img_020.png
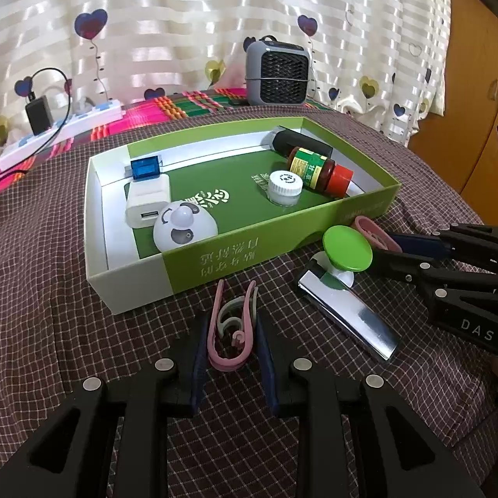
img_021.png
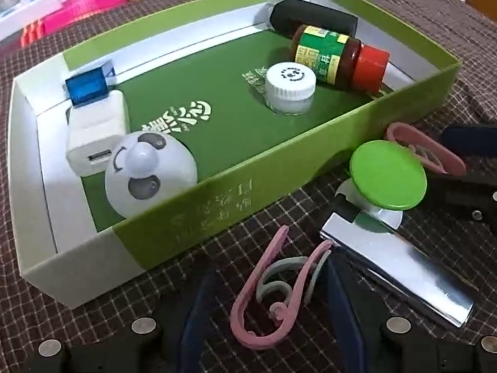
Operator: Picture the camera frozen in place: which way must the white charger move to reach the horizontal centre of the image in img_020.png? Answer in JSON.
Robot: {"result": "right"}
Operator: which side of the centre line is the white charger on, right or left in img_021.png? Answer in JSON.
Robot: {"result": "left"}
